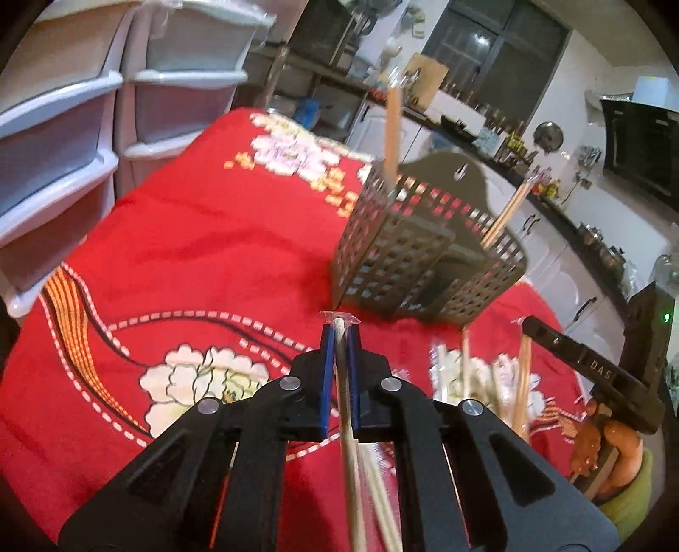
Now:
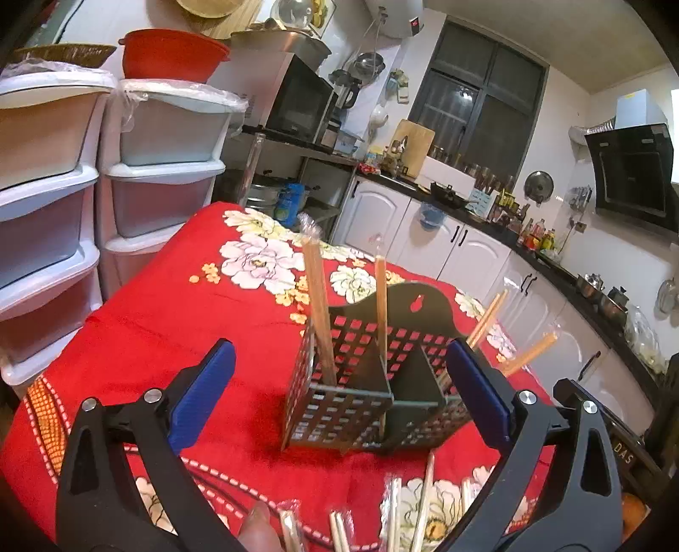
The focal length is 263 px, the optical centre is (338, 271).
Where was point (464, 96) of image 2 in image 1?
[481, 39]
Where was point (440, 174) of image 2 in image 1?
[450, 108]
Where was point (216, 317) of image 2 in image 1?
[256, 194]
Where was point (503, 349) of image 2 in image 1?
hidden
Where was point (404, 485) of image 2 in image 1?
[447, 353]
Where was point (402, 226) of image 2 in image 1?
[411, 152]
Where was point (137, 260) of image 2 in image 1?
[155, 165]
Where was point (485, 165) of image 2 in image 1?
[496, 106]
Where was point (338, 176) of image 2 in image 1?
[348, 99]
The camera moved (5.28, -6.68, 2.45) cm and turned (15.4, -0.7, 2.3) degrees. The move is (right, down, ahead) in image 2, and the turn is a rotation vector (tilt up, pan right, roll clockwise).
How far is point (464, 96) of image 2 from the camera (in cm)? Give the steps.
Same point in image 1: (481, 39)
Lens distortion: too large to triangulate
Estimated depth ≈ 185.4 cm
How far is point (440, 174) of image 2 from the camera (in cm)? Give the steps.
Same point in image 1: (450, 108)
Lens distortion: too large to triangulate
Estimated depth ≈ 203.6 cm
